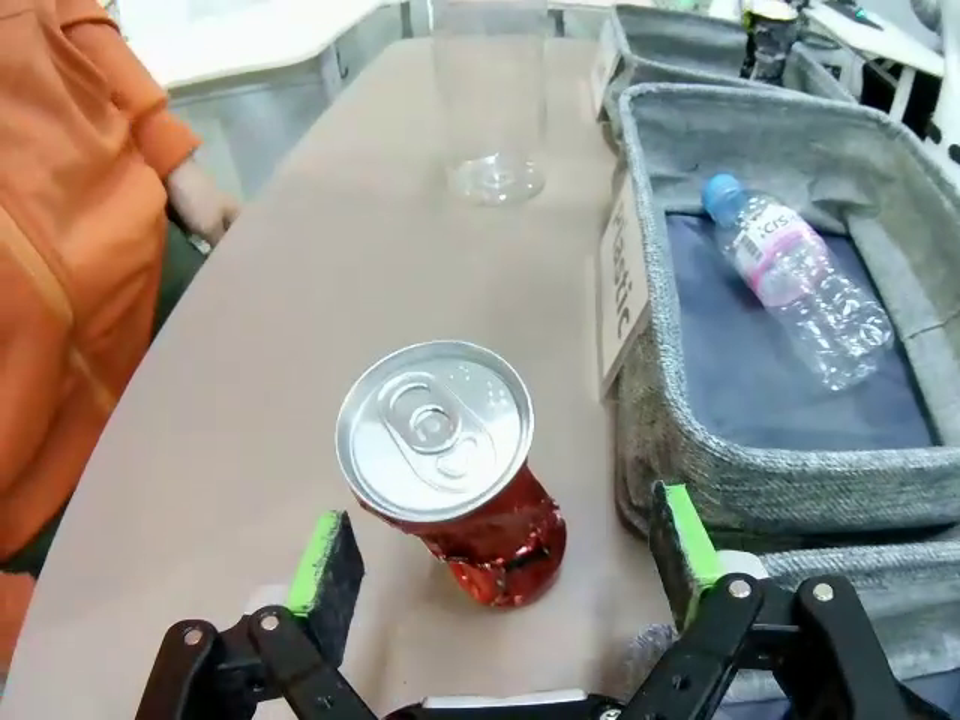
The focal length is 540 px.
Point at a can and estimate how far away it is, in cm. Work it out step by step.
Location: (435, 423)
Edge pixels: (361, 504), (526, 459)
Size in the image = sqrt((526 - 361)^2 + (504 - 459)^2) = 171 px
Actual size: about 4.1 cm
Depth = focal length * actual size / size in the image = 540 * 4.1 / 171 = 12.9 cm
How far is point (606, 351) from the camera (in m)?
0.290
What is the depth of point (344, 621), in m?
0.118
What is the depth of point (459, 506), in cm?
12.3
